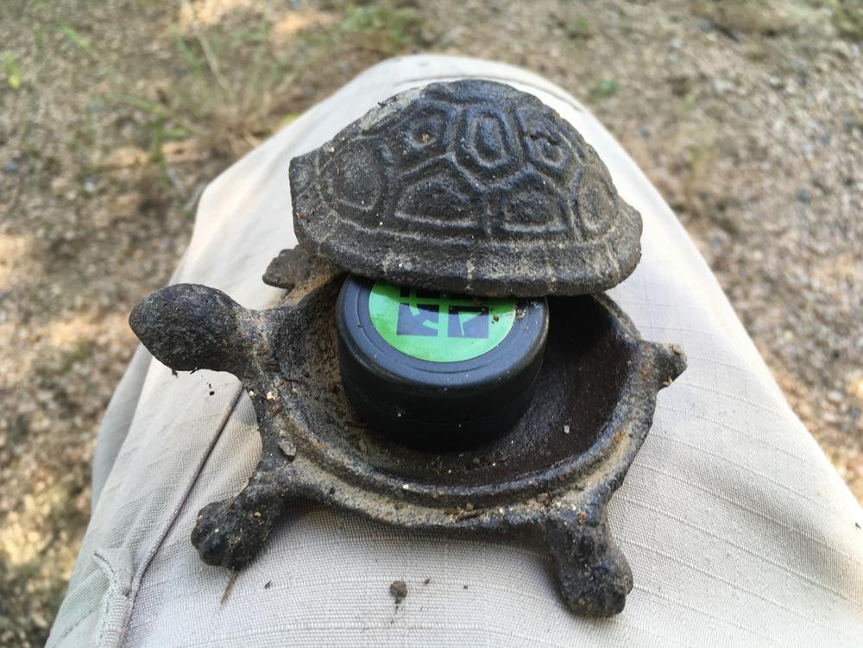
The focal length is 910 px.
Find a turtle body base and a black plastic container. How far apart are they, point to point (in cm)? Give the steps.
Turtle body base: at (418, 481), depth: about 23.3 cm
Black plastic container: at (438, 361), depth: about 22.2 cm
Offset across the image: about 3.2 cm
Depth offset = 23.3 - 22.2 = 1.1 cm
Total distance = sqrt(offset across the image^2 + depth offset^2) = sqrt(3.2^2 + 1.1^2) = 3.4 cm
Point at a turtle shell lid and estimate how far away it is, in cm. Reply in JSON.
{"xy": [466, 196], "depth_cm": 22.6}
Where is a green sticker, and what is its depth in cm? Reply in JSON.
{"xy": [439, 323], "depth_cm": 22.7}
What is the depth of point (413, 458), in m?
0.246
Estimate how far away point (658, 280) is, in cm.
31.1
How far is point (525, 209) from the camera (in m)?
0.228
